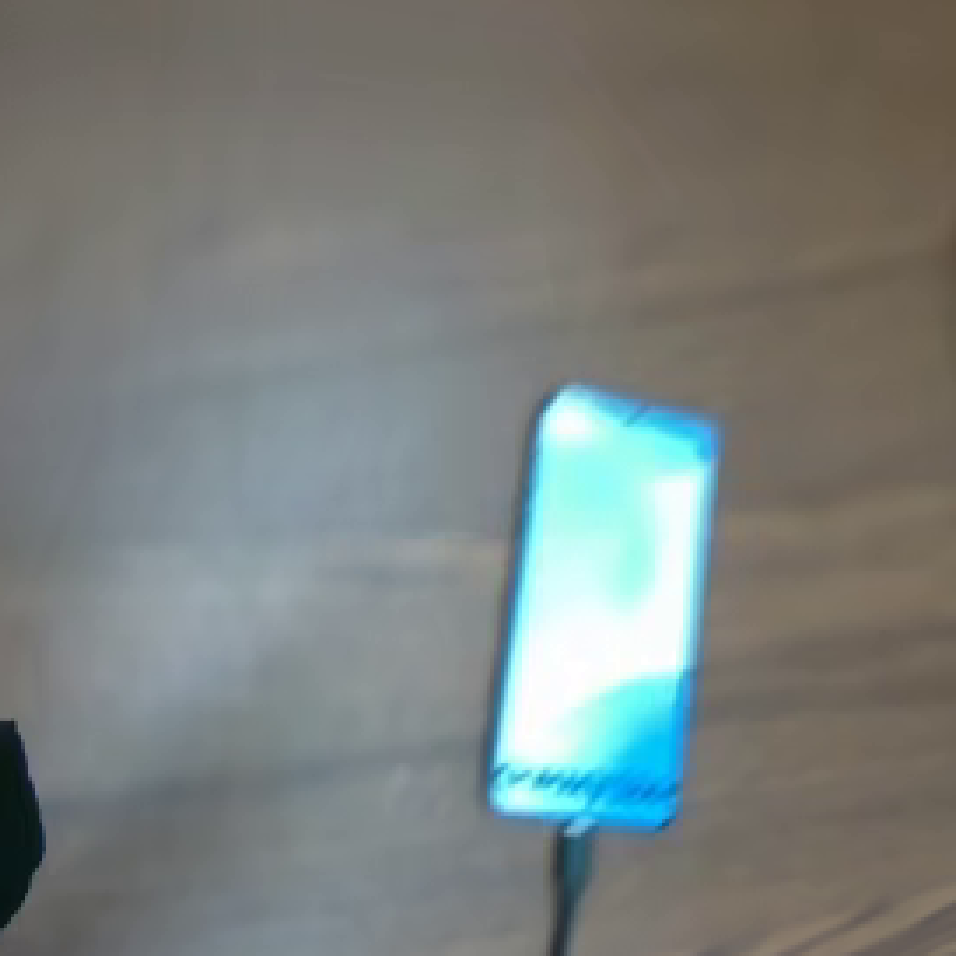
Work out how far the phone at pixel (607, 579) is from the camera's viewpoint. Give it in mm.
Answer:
About 441 millimeters
